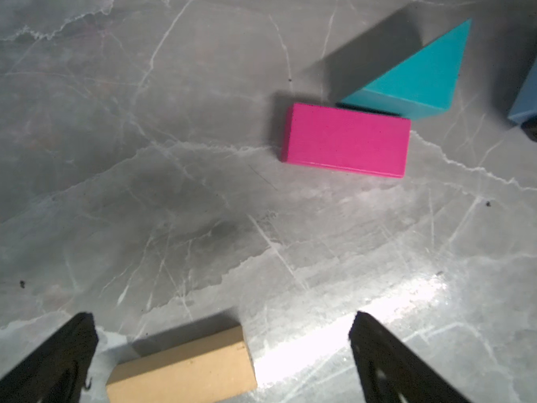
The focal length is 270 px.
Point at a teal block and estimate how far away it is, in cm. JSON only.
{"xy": [413, 90], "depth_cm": 12.1}
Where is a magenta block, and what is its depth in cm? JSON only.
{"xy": [336, 139], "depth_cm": 13.6}
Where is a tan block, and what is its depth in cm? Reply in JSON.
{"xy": [198, 373], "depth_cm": 13.7}
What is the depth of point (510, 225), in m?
0.15
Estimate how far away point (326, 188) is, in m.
0.15
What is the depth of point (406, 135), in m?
0.14
